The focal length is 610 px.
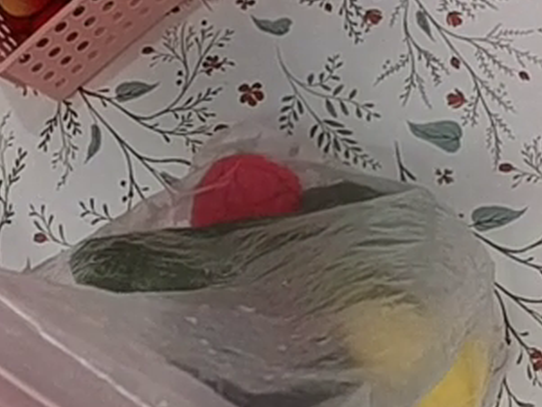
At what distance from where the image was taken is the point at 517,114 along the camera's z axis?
35.1 cm

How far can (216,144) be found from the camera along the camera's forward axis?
388 millimetres

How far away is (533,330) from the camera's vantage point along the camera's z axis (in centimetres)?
32.7

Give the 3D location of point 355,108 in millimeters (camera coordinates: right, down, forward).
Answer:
(52, -58, 373)

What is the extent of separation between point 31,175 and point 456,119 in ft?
0.950

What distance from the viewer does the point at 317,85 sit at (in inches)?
15.00

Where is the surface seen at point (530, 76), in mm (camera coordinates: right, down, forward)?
(161, -79, 353)

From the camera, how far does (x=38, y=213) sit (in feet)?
1.334

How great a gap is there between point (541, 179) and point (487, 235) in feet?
0.157

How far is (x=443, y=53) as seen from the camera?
1.206ft

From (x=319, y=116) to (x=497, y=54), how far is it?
120 millimetres

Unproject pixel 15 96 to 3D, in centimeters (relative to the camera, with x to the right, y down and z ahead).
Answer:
(-19.3, -7.7, 42.9)

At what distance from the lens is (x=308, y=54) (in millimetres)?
386

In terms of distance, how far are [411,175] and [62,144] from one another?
23.8 cm

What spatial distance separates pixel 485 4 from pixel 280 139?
161 millimetres

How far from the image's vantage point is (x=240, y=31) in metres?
0.399

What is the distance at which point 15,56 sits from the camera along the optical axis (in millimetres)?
336

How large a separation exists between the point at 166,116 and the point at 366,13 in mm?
148
